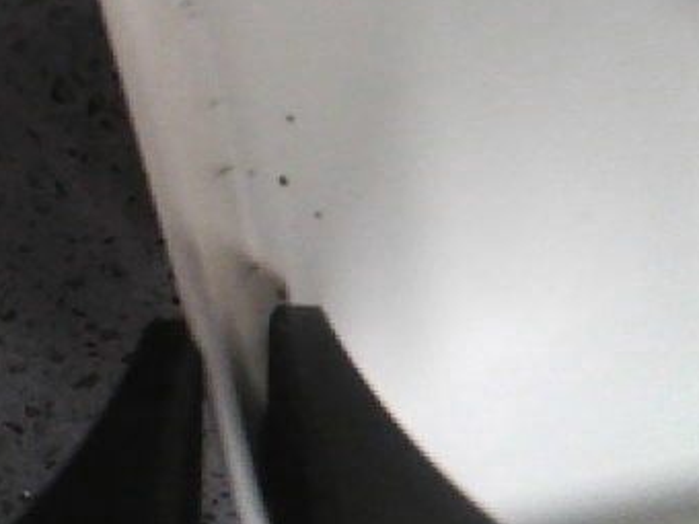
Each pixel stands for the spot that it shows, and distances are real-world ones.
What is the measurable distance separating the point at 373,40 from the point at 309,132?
16mm

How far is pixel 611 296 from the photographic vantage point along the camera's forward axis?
159mm

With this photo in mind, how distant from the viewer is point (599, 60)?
0.148m

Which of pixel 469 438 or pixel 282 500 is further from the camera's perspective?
pixel 469 438

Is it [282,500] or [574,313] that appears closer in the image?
[282,500]

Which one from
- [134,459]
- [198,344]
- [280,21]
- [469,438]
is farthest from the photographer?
[469,438]

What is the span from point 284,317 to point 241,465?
2.04 inches

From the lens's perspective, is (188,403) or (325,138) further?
(325,138)

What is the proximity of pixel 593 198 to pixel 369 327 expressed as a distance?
0.038m

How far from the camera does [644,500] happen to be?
17.0cm

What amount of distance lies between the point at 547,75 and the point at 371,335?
0.046m

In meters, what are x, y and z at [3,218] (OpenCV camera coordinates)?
(-0.051, -0.006, 0.147)

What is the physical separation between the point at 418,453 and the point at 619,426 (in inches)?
3.30

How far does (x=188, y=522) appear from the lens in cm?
7.7

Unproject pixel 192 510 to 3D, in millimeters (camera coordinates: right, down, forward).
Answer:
(-12, 19, 79)

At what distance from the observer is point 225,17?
14.0 cm

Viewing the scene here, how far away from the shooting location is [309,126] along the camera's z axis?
146mm

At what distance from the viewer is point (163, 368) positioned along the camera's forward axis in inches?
3.97

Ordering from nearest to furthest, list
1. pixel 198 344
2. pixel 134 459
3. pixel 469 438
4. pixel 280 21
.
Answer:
1. pixel 134 459
2. pixel 198 344
3. pixel 280 21
4. pixel 469 438

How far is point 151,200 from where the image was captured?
5.75 inches

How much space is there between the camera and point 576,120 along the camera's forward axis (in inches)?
5.93

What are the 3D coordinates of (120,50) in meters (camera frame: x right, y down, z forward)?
(-0.032, -0.029, 0.138)
